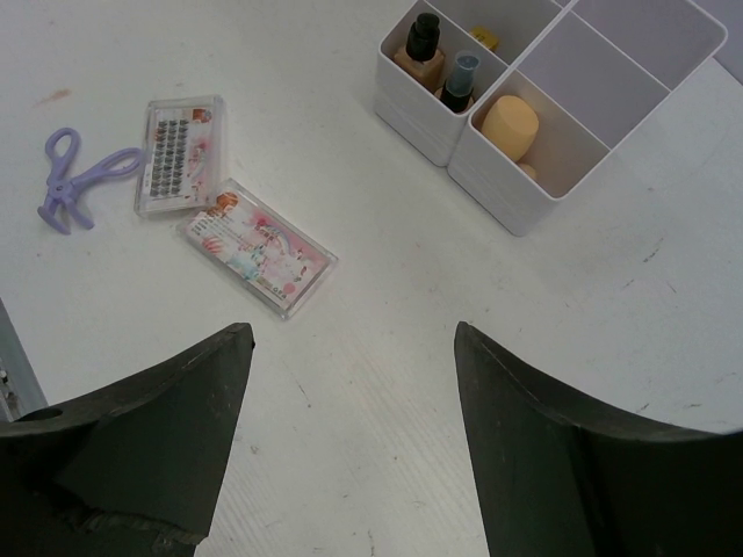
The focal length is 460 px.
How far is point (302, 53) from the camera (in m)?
0.439
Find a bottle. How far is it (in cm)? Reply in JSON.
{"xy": [419, 57], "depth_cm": 35.1}
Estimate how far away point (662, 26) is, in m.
0.326
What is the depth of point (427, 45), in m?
0.341
